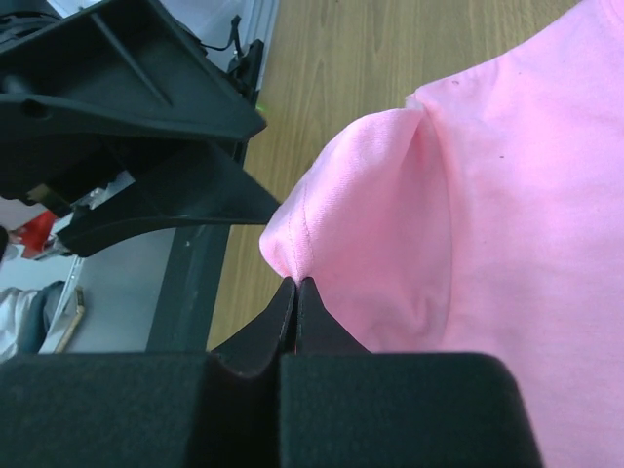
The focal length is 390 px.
From the viewpoint of this photo, the spot at pixel x=6, y=292 is 928 millimeters away.
The camera sees the spot at pixel x=582, y=28 at a depth of 213 millimeters.
The scene depth at the spot at pixel x=496, y=210 is 213 millimeters.
Measured from the camera, the spot at pixel x=1, y=105 is 133 millimeters away.
From where the picture was taken, the spot at pixel x=220, y=210 is about 203 millimeters away.
